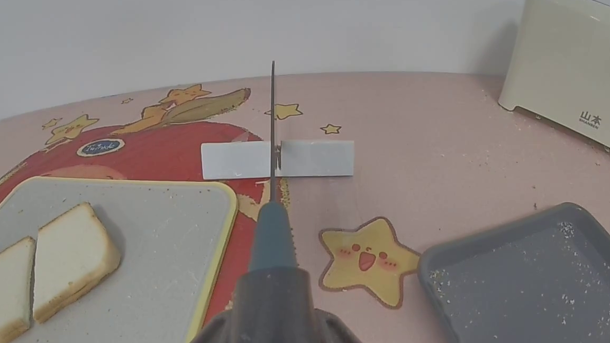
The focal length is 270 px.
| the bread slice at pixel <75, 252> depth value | 14.7 cm. |
